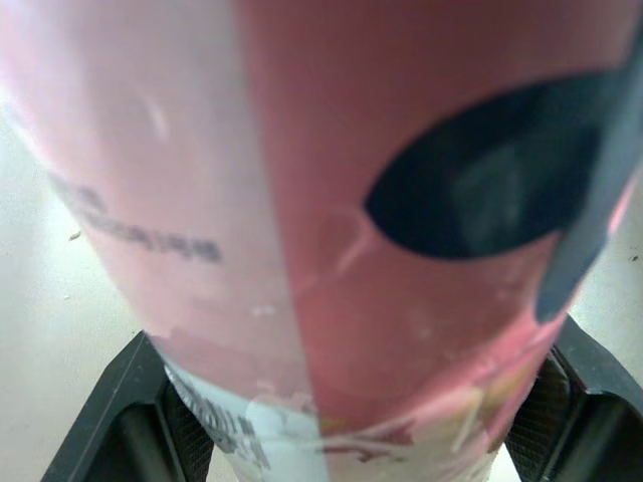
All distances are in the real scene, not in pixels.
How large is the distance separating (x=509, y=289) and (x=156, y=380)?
0.056m

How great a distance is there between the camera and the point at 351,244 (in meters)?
0.045

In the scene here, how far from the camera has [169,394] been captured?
6.2 cm

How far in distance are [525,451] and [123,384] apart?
0.070m

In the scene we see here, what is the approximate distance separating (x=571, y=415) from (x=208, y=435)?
0.061 metres

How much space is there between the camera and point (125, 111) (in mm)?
42

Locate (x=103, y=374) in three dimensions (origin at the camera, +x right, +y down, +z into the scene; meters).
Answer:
(-0.036, 0.022, 0.064)

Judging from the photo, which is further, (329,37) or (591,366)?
(591,366)

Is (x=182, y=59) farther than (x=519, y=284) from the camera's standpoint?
No

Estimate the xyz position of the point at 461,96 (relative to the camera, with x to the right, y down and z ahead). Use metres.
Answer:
(0.015, -0.015, 0.042)

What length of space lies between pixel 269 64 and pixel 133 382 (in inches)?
2.08

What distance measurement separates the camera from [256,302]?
0.050m

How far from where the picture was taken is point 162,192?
4.5 cm

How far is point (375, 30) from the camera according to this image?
3.7 centimetres

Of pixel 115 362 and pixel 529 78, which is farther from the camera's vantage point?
pixel 115 362

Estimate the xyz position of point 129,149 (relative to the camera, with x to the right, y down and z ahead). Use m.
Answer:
(-0.022, -0.010, 0.044)

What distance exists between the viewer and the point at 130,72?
3.9cm

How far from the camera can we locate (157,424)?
61 millimetres

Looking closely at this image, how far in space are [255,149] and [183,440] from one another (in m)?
0.052

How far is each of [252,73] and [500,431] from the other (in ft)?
0.221

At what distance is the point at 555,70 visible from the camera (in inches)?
1.84
